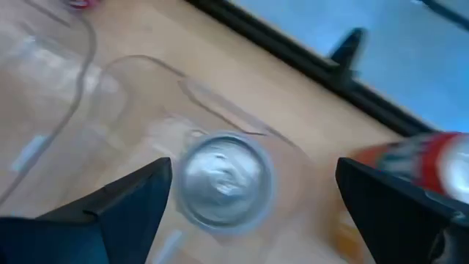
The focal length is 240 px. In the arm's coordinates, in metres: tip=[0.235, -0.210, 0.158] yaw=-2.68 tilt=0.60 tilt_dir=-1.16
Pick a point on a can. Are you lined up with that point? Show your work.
Can: pixel (426, 160)
Where the gripper would land if it went straight down: (239, 184)
Offset right in the picture: about 0.134 m
Offset up in the picture: about 0.016 m
Picture right, in the arm's axes = (cos(yaw), sin(yaw)) = (cos(-2.68), sin(-2.68)) = (-0.895, -0.445)
Picture up, in the arm's axes = (-sin(yaw), cos(yaw)) = (0.445, -0.895)
Move = offset right * picture right + offset up * picture up = 0.134 * (-0.895, -0.445) + 0.016 * (0.445, -0.895) = (-0.113, -0.074) m
Target = tip + move = (0.235, -0.210) + (-0.113, -0.074) = (0.122, -0.284) m
Distance to move = sqrt((-0.113)^2 + (-0.074)^2) = 0.135 m
Lined up (within 0.02 m)? 0.135 >= 0.02, so no
